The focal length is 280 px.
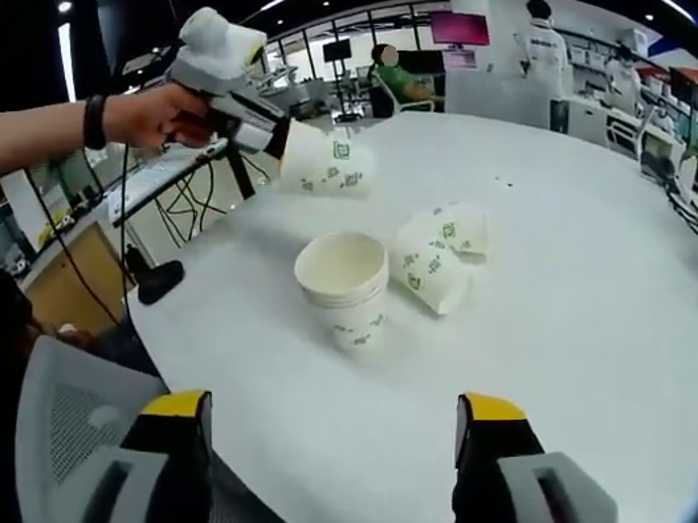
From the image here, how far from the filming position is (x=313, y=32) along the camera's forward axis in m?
4.08

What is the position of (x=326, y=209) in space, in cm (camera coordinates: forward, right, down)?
(48.9, -4.0, -9.2)

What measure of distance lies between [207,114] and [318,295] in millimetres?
200

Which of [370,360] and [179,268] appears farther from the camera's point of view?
[179,268]

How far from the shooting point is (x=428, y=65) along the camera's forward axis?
352.0 centimetres

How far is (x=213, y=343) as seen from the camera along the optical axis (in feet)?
0.98

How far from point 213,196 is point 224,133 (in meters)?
2.83

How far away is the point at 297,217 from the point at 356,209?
108 mm

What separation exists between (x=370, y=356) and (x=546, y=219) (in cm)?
36.3

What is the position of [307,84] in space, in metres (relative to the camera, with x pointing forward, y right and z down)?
(4.340, -0.711, -3.279)

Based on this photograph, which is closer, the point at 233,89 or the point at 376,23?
the point at 233,89

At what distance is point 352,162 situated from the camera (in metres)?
0.23

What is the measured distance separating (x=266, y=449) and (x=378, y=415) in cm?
10.4

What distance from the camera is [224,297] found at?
358 mm

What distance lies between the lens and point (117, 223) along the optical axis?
1.100 feet

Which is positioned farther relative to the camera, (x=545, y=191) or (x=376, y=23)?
(x=376, y=23)

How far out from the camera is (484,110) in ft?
2.85

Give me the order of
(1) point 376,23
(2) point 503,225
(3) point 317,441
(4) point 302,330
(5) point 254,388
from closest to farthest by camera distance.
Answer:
(3) point 317,441, (5) point 254,388, (4) point 302,330, (2) point 503,225, (1) point 376,23

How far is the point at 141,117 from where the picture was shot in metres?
0.19

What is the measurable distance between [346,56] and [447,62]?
64.86 inches

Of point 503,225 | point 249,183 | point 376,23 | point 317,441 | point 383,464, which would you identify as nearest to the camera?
point 383,464

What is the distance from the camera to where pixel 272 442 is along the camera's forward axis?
20.2 cm

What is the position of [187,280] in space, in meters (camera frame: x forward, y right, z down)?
(0.405, -0.267, 0.032)
